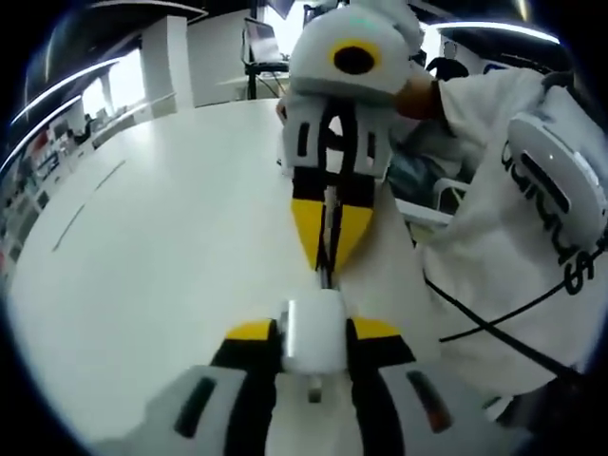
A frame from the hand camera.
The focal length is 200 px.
which nearer point (x=247, y=194) or the white charger adapter	The white charger adapter.
large white table pixel	(x=152, y=237)
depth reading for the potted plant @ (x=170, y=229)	No potted plant in view.
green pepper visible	No.
